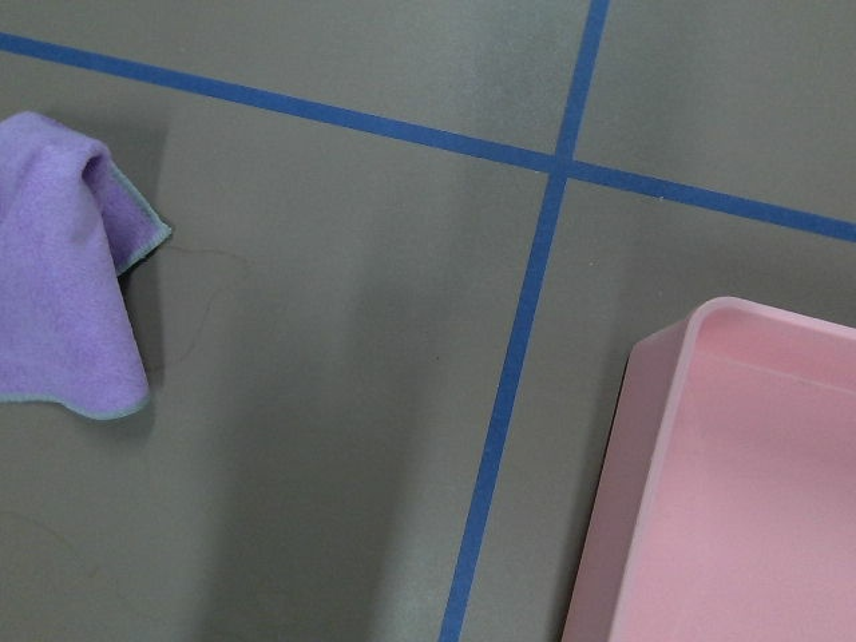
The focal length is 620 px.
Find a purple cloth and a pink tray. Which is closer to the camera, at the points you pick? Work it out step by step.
Purple cloth: at (60, 308), depth ≈ 28.1 cm
Pink tray: at (722, 496), depth ≈ 31.7 cm
Compare the depths: 28.1 < 31.7
Answer: purple cloth
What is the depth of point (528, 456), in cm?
32.5
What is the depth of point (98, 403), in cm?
30.2
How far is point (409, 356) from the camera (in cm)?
33.1
